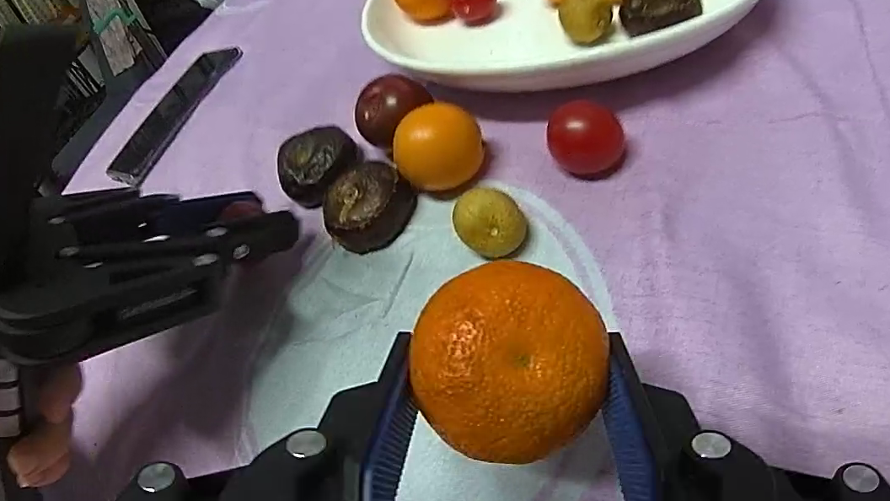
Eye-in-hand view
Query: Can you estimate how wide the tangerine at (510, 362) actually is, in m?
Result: Roughly 0.04 meters.
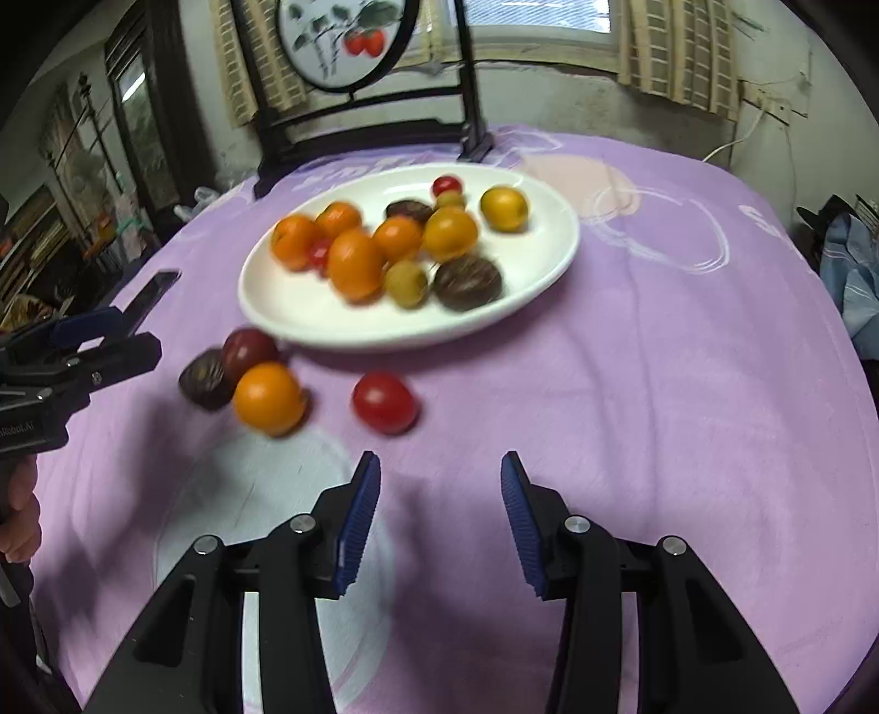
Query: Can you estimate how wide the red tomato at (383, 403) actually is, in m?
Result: Roughly 0.03 meters.
